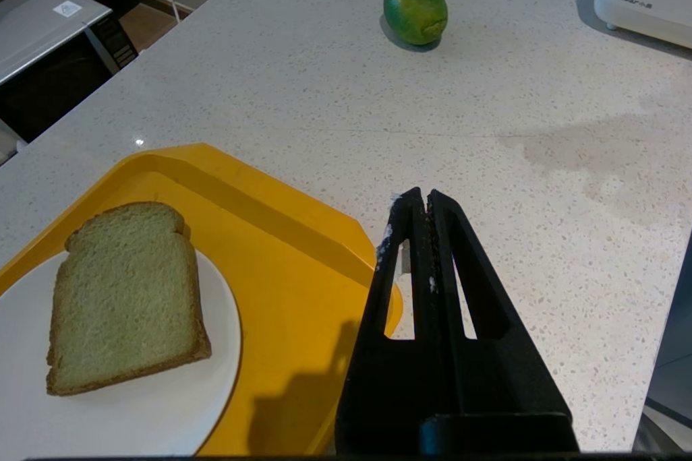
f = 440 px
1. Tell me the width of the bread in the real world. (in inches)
4.3
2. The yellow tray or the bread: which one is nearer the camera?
bread
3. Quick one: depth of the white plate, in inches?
12.0
